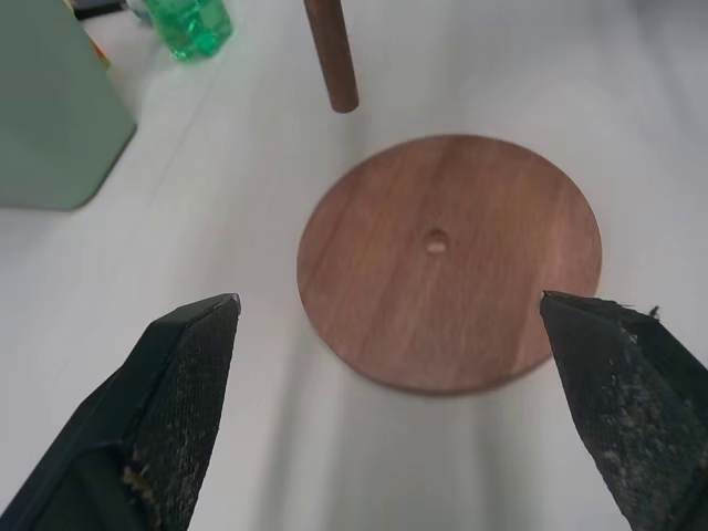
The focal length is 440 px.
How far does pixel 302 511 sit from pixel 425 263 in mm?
118

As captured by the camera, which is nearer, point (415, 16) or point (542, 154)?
point (542, 154)

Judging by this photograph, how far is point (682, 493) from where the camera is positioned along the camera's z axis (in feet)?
0.197

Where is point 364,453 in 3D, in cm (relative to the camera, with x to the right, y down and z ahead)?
(0.4, 7.8, 18.1)

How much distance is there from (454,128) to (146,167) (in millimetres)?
218

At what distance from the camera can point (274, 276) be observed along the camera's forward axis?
0.774 ft

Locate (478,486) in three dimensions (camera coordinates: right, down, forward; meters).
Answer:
(0.047, 0.083, 0.164)

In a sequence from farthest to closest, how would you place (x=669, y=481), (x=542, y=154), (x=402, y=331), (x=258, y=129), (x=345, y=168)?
(x=258, y=129), (x=345, y=168), (x=542, y=154), (x=402, y=331), (x=669, y=481)

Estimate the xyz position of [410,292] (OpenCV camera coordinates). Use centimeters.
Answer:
(2.6, 1.2, 19.9)

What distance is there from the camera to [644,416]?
0.067m

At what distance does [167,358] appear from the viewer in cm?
6.8

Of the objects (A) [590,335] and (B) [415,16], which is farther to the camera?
(B) [415,16]

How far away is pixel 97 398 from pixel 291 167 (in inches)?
8.88

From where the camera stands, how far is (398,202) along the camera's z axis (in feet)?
0.736

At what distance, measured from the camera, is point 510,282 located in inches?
7.44

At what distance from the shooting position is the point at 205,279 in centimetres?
24.8

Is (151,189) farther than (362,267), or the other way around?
(151,189)

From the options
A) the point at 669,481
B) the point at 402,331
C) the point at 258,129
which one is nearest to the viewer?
the point at 669,481

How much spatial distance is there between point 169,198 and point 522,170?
8.70 inches

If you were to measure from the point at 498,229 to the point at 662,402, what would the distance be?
146 mm

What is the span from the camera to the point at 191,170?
300 mm

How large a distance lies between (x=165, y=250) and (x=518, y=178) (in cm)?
20.7

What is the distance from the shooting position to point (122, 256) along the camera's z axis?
0.910 ft
